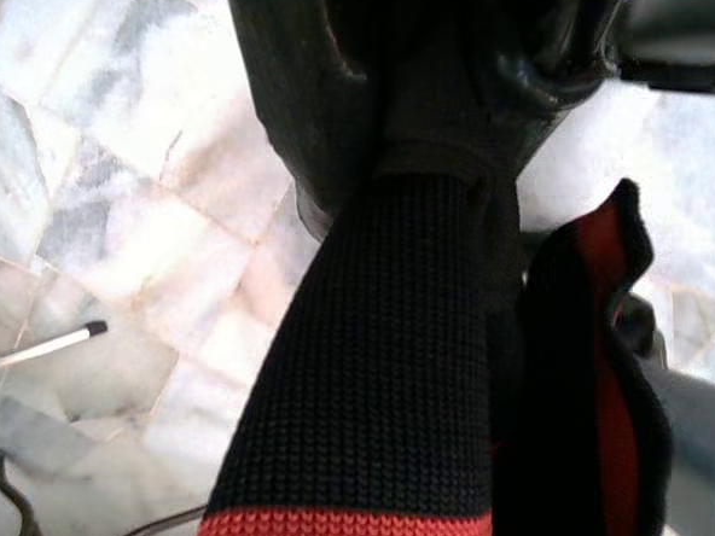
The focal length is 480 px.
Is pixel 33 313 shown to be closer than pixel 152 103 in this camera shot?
No

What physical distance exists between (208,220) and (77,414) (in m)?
0.512

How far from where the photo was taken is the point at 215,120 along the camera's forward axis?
769 millimetres

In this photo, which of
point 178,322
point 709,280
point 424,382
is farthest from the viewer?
point 178,322

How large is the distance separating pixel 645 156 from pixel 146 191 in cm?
77.7

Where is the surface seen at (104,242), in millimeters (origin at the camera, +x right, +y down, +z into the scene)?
(-448, -45, 855)

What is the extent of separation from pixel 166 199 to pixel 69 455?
2.012 ft

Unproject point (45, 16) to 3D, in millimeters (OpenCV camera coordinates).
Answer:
(-488, -394, 766)

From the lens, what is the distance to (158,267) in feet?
2.794

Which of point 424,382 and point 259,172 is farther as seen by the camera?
point 259,172

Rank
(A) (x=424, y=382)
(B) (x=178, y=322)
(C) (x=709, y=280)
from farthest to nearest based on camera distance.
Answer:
(B) (x=178, y=322) > (C) (x=709, y=280) > (A) (x=424, y=382)

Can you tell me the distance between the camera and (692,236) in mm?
704

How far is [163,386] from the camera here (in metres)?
0.916

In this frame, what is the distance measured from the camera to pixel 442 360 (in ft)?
0.187

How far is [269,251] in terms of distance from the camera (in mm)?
817

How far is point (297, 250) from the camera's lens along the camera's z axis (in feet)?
2.667

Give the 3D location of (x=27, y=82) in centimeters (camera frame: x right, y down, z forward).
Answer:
(-54.3, -30.4, 80.1)

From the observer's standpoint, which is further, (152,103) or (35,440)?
(35,440)

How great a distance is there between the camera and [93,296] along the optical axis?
0.886 meters

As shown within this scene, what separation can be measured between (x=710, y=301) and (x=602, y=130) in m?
0.318

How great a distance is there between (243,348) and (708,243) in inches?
30.21

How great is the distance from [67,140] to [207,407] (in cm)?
53.2

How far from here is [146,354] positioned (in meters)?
0.901
